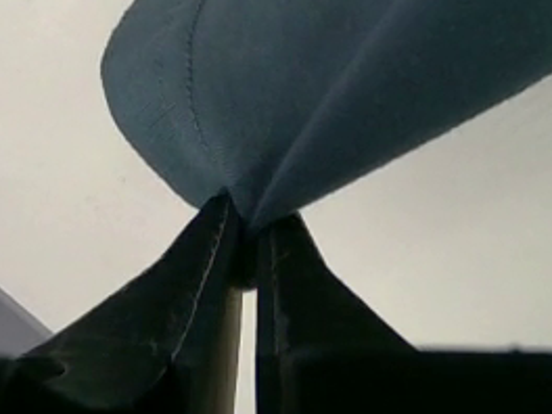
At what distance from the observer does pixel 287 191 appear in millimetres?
138

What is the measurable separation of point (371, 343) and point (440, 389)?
0.050 m

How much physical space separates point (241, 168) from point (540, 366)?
0.122 metres

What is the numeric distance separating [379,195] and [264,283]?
6.52 inches

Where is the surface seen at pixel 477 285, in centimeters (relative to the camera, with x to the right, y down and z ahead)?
(6.7, 2.6, 27.3)

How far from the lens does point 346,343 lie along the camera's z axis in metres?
0.084

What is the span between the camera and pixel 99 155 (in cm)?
29.4

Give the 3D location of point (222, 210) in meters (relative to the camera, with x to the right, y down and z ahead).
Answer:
(-0.009, 0.000, 0.135)

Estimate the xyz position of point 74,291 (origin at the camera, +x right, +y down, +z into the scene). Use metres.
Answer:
(-0.083, 0.034, 0.344)

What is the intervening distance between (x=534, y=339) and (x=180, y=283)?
206mm

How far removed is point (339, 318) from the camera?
0.298ft

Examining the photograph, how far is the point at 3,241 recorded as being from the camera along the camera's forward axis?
13.42 inches

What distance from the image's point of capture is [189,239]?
0.122m

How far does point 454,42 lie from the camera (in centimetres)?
14.7

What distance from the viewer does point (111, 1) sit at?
25.3cm

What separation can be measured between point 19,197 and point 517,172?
0.622ft

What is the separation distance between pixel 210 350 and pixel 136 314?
1.3 cm

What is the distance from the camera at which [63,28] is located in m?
0.266
